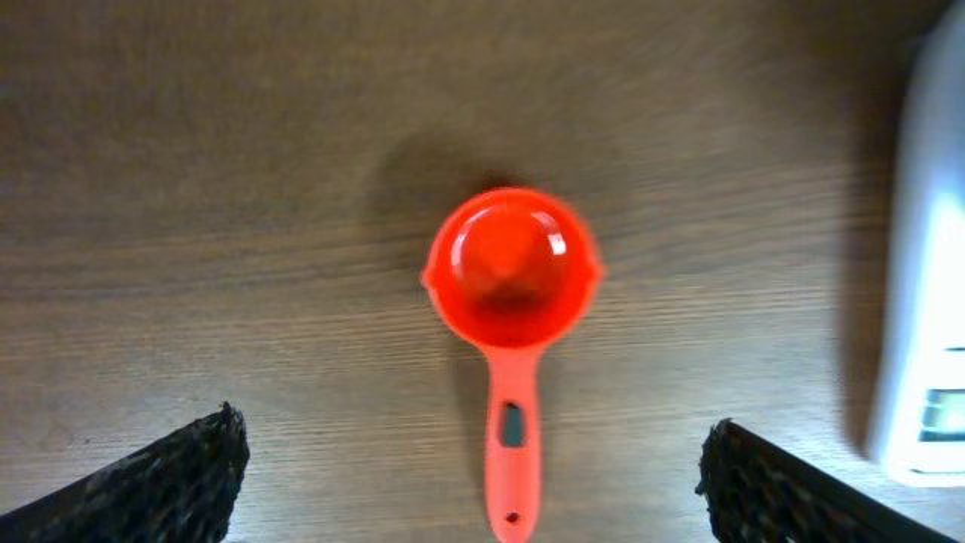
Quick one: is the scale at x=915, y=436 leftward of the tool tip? Nope.
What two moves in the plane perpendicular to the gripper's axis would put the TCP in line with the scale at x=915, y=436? It's 0.178m right and 0.076m down in the gripper's frame.
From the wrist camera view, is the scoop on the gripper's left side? Nope.
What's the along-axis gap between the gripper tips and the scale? Around 0.079m to go.
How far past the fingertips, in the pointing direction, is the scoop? Roughly 0.107m ahead of the tips.
